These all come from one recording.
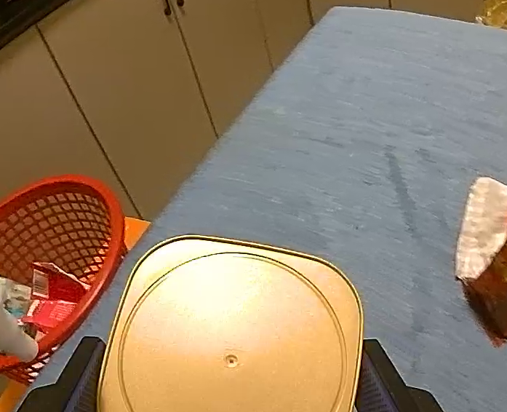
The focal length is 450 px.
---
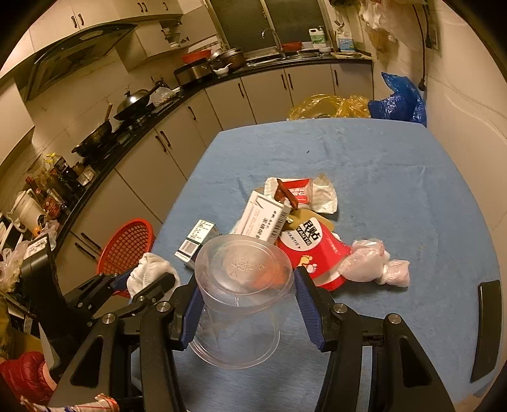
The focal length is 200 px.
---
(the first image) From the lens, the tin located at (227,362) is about 0.10 metres away.
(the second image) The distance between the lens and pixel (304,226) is 0.22 metres.
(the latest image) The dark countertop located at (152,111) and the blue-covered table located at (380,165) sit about 1.55 metres from each other.
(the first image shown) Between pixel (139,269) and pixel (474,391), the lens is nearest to pixel (139,269).
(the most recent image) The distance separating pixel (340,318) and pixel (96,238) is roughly 1.00 metres.
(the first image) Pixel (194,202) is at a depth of 0.36 metres.
